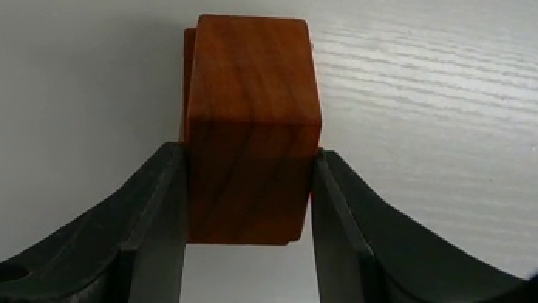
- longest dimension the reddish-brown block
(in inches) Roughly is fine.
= 2
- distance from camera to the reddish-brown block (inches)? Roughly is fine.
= 5
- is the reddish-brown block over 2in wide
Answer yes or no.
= no
